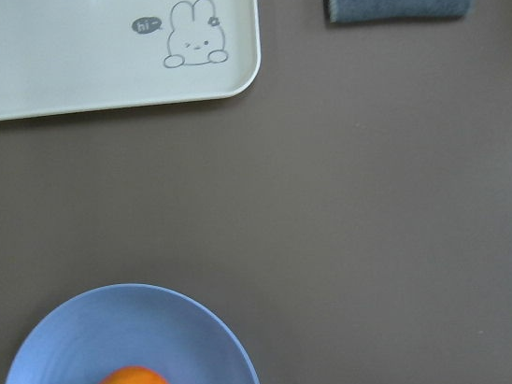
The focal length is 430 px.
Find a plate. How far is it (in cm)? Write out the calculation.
Position in the image: (114, 327)
Opposite edges: (16, 355), (247, 355)
Size in the image = 247 − 16 = 231 px
True size ≈ 19.7 cm
Distance from the camera = focal length × true size / size in the image = 430 × 19.7 / 231 = 36.7 cm
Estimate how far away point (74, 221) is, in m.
0.406
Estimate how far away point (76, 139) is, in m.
0.410
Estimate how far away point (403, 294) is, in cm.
37.1
